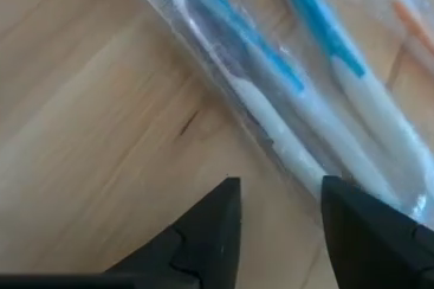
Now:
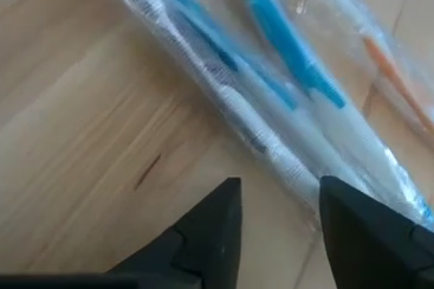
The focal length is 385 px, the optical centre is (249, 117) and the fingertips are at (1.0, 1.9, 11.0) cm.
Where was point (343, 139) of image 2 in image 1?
[363, 108]
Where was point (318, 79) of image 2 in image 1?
[339, 47]
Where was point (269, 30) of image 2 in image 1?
out of view
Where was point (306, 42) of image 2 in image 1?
[331, 8]
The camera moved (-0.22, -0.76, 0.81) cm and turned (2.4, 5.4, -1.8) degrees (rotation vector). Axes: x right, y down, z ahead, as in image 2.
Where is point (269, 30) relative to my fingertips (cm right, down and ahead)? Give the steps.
Same point in image 1: out of view, so can't triangulate
Depth ≈ 13.6 cm
Right of the camera = (x - centre x) * depth / focal length = (269 - 249) * 13.6 / 385 = 0.7 cm
Down from the camera = (y - centre y) * depth / focal length = (30 - 117) * 13.6 / 385 = -3.1 cm
Offset = (right, down, depth) - fingertips = (0.7, -3.1, 13.6) - (1.0, 1.9, 11.0) = (-0.3, -5.0, 2.6) cm
Would the fingertips close on that exact spot? no
